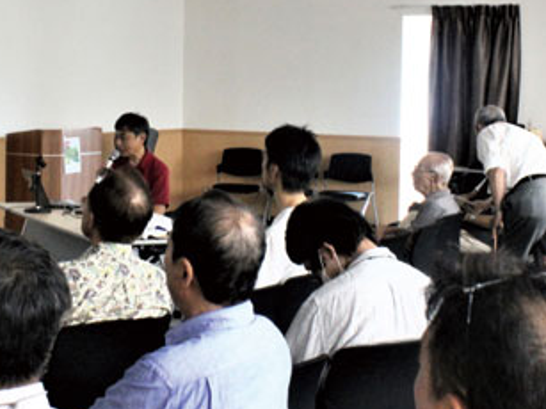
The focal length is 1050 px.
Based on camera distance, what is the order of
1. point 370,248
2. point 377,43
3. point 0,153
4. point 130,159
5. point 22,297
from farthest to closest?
point 377,43, point 0,153, point 130,159, point 370,248, point 22,297

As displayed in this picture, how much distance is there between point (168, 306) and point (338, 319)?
0.60 m

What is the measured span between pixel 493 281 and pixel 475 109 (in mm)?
9500

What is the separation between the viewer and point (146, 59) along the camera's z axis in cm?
1141

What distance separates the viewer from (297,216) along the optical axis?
377cm

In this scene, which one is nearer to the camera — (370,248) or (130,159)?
(370,248)

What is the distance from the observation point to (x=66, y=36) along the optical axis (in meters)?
10.0

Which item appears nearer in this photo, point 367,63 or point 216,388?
point 216,388

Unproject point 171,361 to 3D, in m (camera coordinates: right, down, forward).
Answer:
(-0.24, 0.36, 2.43)

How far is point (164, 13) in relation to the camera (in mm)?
11691

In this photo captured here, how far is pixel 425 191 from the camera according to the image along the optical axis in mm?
6405

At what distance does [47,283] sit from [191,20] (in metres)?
10.4

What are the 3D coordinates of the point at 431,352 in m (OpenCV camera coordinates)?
(0.22, 0.21, 1.53)

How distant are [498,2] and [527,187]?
4.41m

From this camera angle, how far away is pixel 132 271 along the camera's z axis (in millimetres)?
3480

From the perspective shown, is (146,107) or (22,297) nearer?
(22,297)

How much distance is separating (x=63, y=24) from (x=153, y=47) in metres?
1.74

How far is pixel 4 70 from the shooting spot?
924 centimetres

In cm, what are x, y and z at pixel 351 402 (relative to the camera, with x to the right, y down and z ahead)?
(23, 59, 323)

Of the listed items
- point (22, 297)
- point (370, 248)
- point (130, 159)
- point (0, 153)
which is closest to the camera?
point (22, 297)

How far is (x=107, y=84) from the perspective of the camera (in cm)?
1071

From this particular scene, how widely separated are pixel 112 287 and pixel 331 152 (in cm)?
821

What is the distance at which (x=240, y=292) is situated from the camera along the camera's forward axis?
272 centimetres
